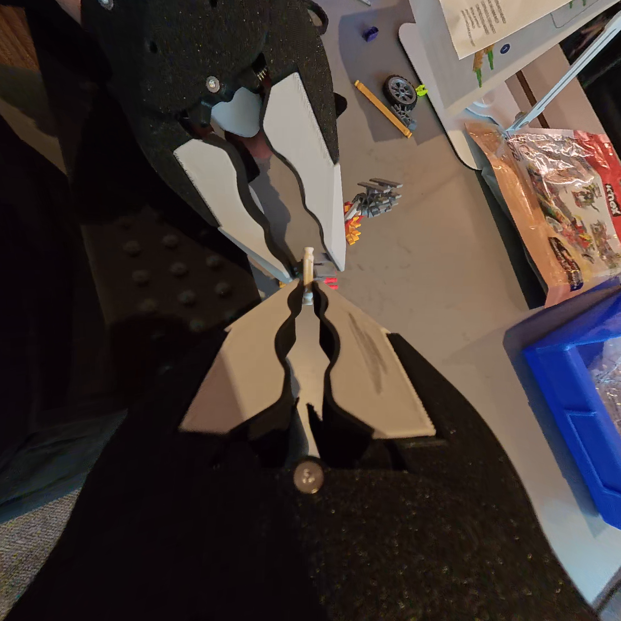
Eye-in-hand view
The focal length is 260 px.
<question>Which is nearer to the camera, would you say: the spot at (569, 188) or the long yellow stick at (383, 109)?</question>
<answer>The long yellow stick at (383, 109) is nearer the lens.</answer>
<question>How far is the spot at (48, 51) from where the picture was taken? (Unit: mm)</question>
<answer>It's about 187 mm away.</answer>
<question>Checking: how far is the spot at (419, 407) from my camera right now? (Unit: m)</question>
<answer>Maybe 0.069 m.</answer>
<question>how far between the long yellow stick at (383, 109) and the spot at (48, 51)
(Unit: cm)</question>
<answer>Somewhere around 29.7 cm.</answer>
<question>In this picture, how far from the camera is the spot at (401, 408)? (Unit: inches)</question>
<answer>The depth is 2.7 in.</answer>
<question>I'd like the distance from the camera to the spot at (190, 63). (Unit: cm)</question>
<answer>It's 11.0 cm away.</answer>
